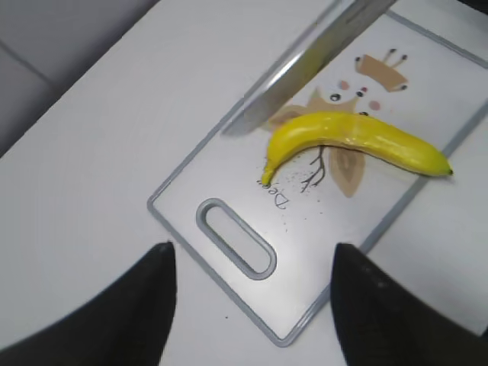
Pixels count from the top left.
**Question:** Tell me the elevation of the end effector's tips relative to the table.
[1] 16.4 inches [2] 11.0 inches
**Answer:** [2] 11.0 inches

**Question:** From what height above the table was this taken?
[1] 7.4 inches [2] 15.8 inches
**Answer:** [2] 15.8 inches

